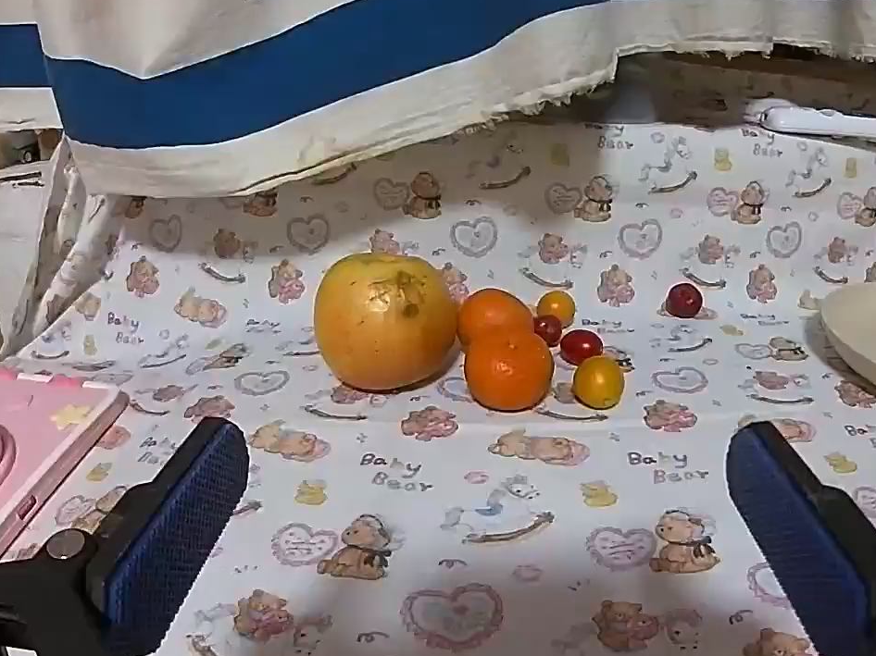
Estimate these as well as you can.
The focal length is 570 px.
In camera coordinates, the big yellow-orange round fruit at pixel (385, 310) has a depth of 30.4 centimeters.
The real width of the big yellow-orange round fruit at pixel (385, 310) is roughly 8.2 centimeters.
